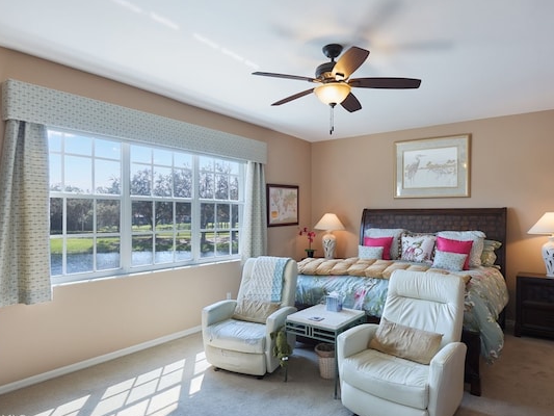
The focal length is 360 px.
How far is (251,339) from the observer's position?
3.05 m

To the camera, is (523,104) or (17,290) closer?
(17,290)

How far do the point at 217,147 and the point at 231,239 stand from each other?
1.29 m

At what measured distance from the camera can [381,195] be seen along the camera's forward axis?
18.7 ft

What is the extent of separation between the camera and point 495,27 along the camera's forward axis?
8.17 feet

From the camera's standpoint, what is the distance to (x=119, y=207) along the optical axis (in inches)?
151

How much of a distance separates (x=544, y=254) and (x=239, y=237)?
382 cm

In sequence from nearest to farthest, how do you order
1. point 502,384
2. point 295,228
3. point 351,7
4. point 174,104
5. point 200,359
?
point 351,7 → point 502,384 → point 200,359 → point 174,104 → point 295,228

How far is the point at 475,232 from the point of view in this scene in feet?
14.7

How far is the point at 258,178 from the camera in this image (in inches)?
203

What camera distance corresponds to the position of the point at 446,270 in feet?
12.9

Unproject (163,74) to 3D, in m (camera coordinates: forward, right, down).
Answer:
(3.46, -1.08, -1.27)

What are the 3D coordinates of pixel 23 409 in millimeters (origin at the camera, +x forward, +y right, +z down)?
(2679, -1862, 1479)

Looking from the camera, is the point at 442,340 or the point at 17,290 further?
the point at 17,290

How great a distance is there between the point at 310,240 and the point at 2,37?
182 inches

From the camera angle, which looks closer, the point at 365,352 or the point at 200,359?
the point at 365,352

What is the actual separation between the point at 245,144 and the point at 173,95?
124 cm

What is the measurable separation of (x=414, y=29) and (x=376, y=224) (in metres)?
3.43

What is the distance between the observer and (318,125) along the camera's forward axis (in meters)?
5.27

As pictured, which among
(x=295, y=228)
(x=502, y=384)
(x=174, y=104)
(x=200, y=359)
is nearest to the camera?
(x=502, y=384)

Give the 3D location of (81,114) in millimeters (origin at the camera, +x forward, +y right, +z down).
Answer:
(3364, -1797, -856)

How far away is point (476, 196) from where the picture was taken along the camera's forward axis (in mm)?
4879

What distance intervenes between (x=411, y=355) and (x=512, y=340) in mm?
2385
